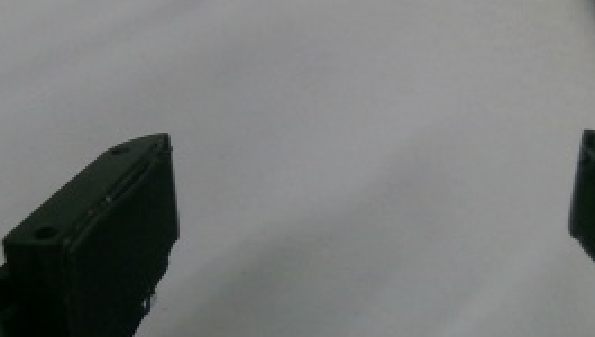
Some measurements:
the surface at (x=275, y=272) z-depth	5.3 inches
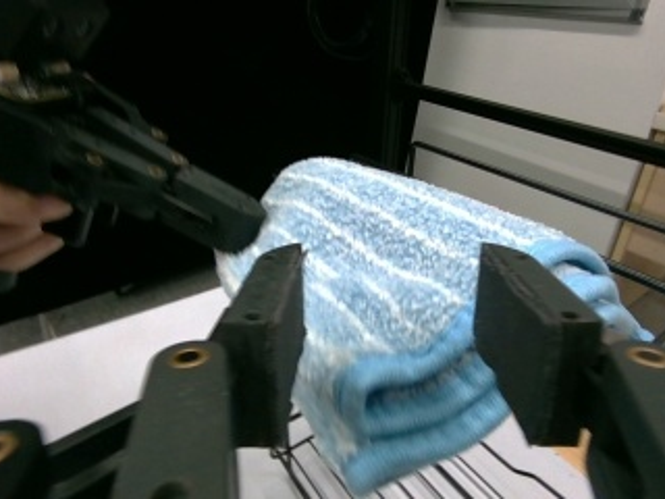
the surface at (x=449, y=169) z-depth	68.1 inches
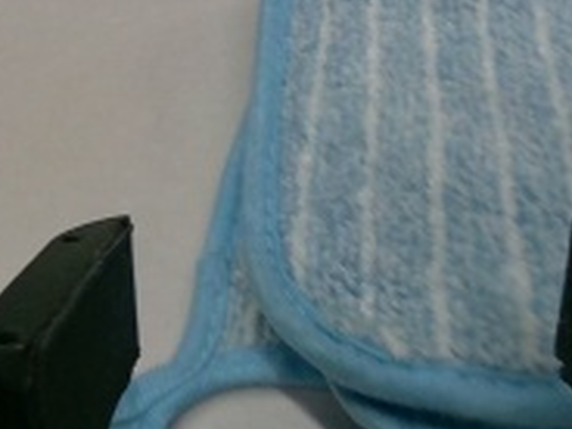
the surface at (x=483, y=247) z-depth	5.2 inches
